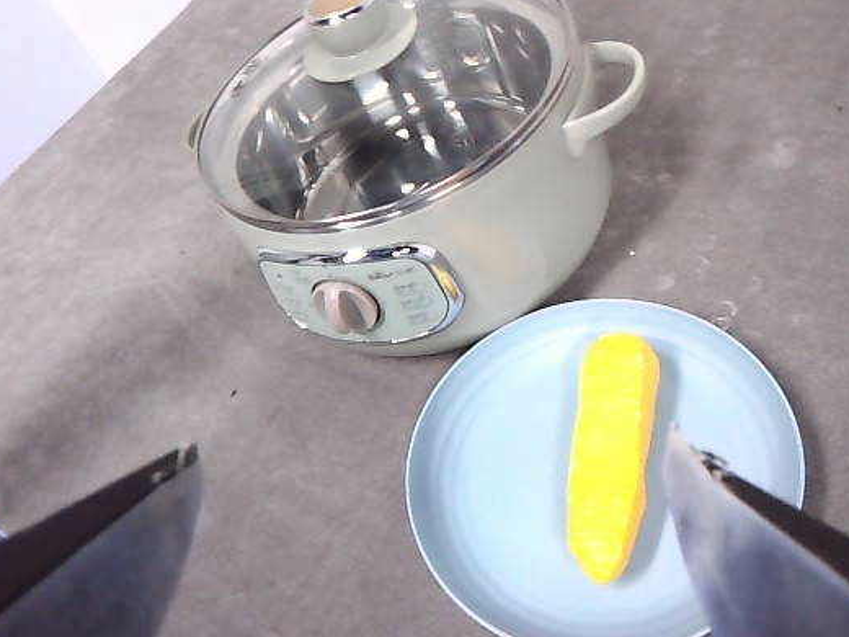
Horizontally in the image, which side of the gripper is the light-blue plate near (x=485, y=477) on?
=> right
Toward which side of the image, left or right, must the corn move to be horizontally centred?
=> left
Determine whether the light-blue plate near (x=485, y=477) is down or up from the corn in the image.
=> down
